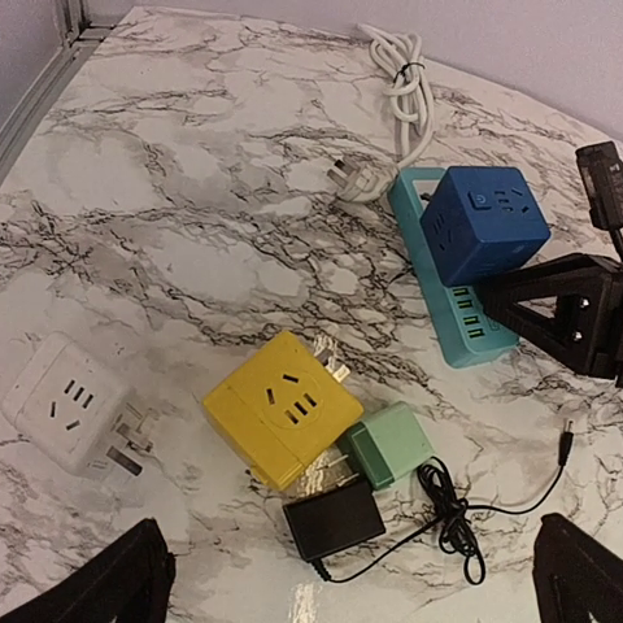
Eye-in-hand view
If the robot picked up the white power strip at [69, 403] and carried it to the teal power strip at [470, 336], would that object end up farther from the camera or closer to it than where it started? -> Farther.
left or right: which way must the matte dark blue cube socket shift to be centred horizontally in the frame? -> Left.
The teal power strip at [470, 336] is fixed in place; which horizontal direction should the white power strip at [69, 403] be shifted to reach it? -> Right.
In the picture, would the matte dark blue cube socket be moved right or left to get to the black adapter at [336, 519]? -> Left.
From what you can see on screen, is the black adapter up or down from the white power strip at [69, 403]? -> Down.
